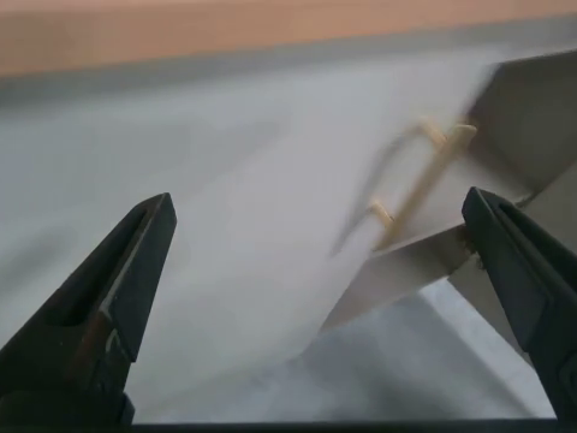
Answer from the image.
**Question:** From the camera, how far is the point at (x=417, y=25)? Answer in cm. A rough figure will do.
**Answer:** Roughly 16 cm.

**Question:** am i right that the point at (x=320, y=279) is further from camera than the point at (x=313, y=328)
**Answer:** No.

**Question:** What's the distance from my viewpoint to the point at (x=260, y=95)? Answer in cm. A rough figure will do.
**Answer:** 15 cm from the camera.

